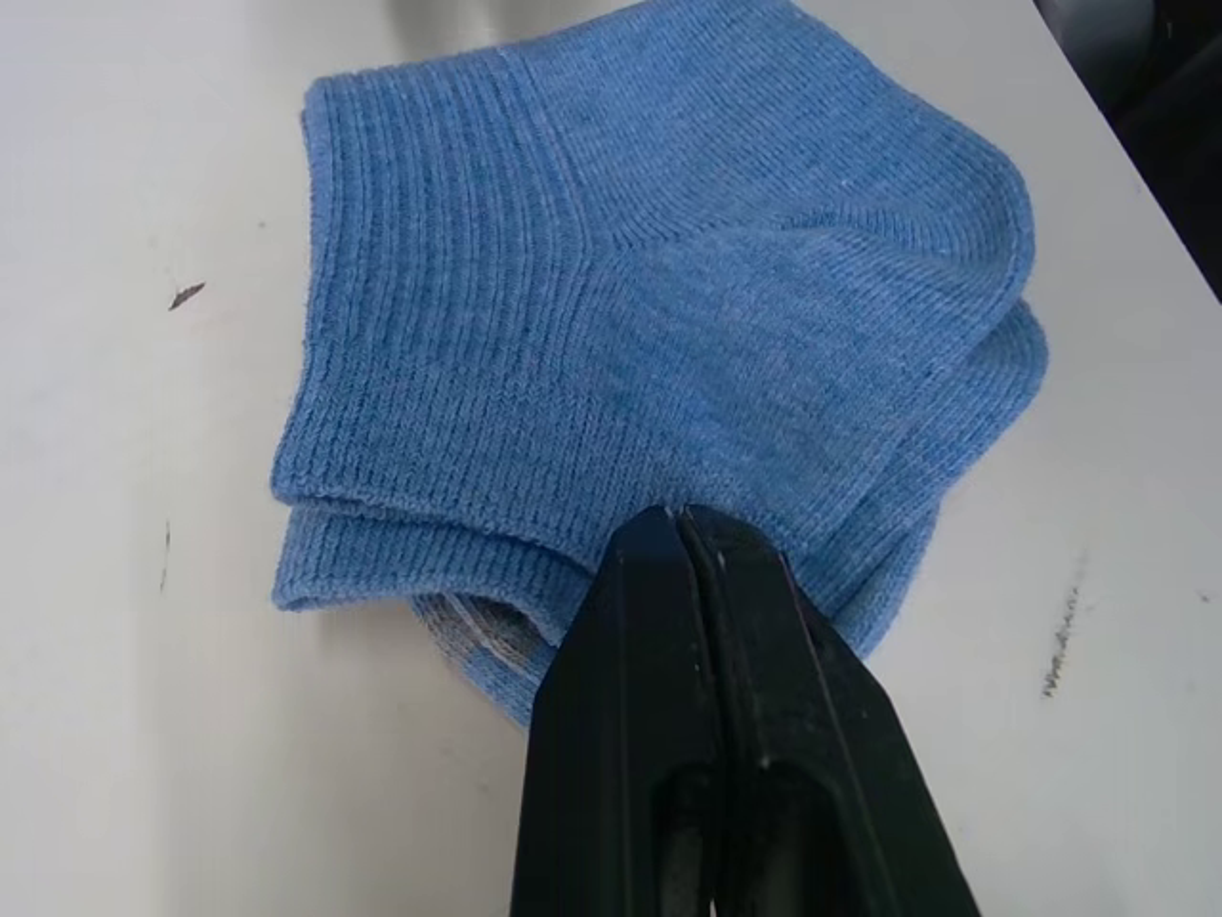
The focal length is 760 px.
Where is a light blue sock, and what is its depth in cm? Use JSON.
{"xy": [655, 253], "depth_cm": 10.7}
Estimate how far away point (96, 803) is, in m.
0.104
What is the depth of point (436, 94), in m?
0.117
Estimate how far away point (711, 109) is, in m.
0.117
